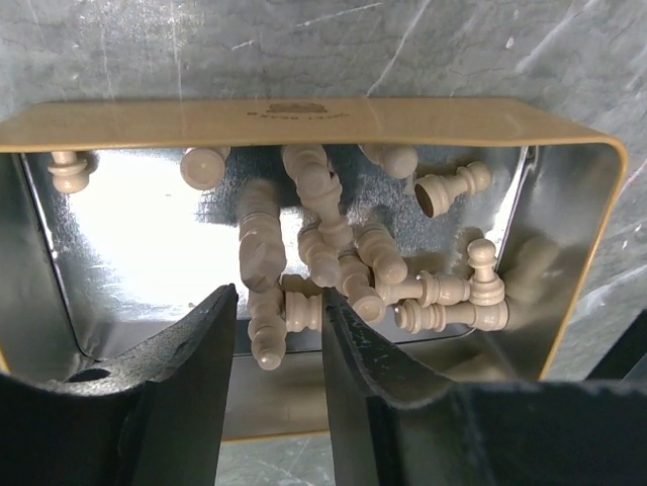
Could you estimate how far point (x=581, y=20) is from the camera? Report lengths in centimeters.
16.0 centimeters

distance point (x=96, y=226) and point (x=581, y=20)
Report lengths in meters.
0.193 meters

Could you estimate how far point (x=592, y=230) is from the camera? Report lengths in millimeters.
144 millimeters

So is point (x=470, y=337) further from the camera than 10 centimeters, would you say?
yes

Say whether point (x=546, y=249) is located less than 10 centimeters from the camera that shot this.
no

